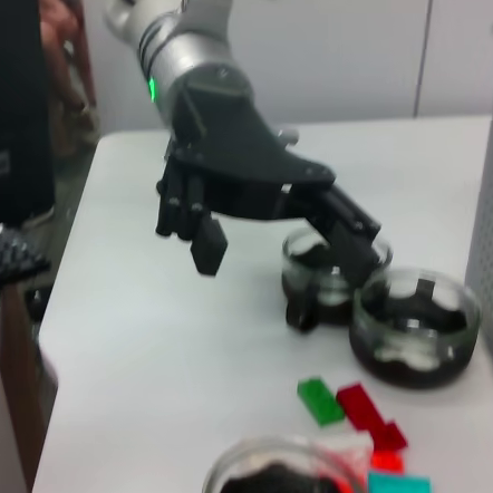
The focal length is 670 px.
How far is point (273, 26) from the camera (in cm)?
77.5
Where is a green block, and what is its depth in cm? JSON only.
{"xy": [312, 390], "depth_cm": 40.7}
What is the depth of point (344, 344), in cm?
45.2
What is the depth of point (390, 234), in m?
0.567
